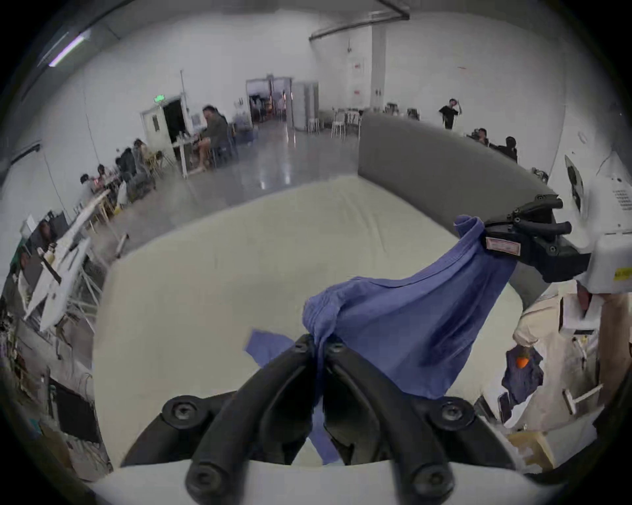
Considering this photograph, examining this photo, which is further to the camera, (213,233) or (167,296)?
(213,233)

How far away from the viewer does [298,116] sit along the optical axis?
543.5 centimetres

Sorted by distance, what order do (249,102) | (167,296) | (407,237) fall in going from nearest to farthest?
1. (167,296)
2. (407,237)
3. (249,102)

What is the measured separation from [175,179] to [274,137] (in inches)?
129.47

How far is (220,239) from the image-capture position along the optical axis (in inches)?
34.47

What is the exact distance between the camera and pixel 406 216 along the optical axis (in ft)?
3.205

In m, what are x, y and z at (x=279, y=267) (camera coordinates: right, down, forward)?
(-0.145, 0.059, 0.739)

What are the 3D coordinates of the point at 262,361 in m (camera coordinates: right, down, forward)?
(-0.158, 0.318, 0.476)

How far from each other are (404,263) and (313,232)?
0.438 meters

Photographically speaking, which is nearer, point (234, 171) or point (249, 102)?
point (234, 171)

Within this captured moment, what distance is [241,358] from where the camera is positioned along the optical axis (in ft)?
1.585

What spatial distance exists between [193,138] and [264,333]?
4065 mm

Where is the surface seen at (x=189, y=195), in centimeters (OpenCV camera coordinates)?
(-202.7, -92.4, 245.7)

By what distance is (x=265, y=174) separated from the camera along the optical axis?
110.34 inches

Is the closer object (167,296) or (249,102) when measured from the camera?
(167,296)

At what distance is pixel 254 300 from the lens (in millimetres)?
633

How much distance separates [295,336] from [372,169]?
46.77 inches

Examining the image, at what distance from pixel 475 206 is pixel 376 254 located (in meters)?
0.575

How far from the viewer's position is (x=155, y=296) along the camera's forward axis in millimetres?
624

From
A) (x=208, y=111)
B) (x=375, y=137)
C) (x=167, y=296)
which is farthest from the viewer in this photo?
(x=208, y=111)

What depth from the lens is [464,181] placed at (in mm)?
682

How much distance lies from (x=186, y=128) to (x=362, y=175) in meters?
6.106

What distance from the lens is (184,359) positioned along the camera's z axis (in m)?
0.456
